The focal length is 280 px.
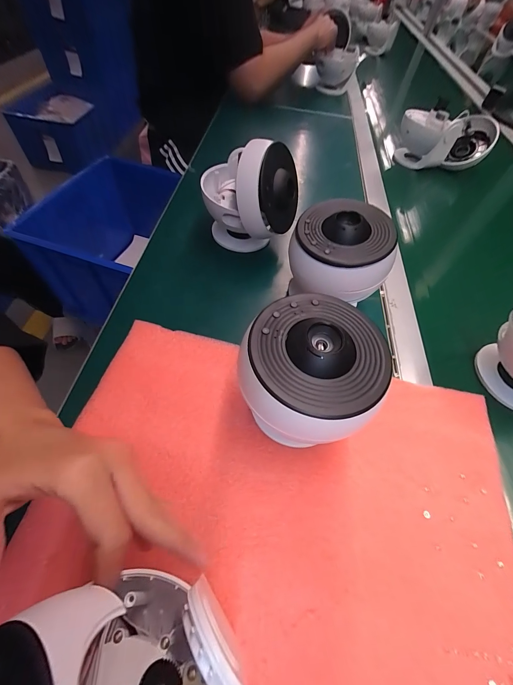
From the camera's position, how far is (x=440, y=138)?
568 mm

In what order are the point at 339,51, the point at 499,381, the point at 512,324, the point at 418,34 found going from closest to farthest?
the point at 512,324 < the point at 499,381 < the point at 339,51 < the point at 418,34

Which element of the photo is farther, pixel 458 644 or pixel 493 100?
pixel 493 100

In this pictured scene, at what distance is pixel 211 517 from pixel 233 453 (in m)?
0.053

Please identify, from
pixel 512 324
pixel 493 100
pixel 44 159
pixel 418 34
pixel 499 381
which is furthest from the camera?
pixel 44 159

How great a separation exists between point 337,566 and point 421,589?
0.066 m

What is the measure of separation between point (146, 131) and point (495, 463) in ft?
3.692

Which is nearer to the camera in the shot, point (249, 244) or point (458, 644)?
point (458, 644)

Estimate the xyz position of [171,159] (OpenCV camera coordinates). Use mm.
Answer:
(-268, -572, 892)

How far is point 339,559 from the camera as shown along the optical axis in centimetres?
22.3

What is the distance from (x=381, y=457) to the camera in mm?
270

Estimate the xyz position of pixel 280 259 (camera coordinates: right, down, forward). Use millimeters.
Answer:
(36, -128, 439)

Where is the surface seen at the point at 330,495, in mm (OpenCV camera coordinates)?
(64, 133, 247)

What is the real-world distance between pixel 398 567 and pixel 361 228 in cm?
29.9

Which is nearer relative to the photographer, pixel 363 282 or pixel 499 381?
pixel 363 282

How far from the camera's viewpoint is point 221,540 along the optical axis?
226 millimetres

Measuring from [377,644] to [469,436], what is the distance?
0.637ft

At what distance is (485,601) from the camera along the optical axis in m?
0.214

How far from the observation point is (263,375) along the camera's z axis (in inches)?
7.58

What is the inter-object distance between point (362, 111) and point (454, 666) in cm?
105.7

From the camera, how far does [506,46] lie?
1270 millimetres

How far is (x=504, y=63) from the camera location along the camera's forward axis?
1.336m

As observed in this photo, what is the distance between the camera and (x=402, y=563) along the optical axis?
0.226 meters
